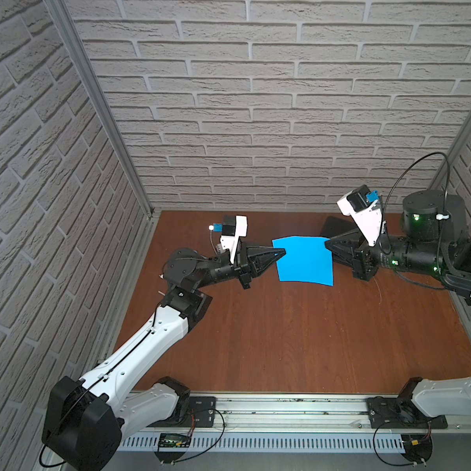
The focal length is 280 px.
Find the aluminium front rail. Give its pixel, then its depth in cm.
(237, 413), 77.1 cm
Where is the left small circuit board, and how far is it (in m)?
(175, 440), 0.738 m
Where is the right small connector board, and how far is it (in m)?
(417, 447), 0.720 m
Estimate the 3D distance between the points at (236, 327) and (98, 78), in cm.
86.3
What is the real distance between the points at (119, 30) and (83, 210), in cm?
50.1
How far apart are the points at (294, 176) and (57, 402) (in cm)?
96.2
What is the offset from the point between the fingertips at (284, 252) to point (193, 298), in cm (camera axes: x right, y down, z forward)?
-18.3, 9.3, -1.4
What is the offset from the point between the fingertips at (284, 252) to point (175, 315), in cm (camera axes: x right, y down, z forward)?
-20.7, 11.7, -5.4
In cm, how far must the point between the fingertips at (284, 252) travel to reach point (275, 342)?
41.2
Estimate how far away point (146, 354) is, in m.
0.469
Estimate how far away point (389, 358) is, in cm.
85.5
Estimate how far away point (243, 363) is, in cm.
84.0
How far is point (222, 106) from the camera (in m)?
0.918
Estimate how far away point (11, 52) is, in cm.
59.3
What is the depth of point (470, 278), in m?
0.353
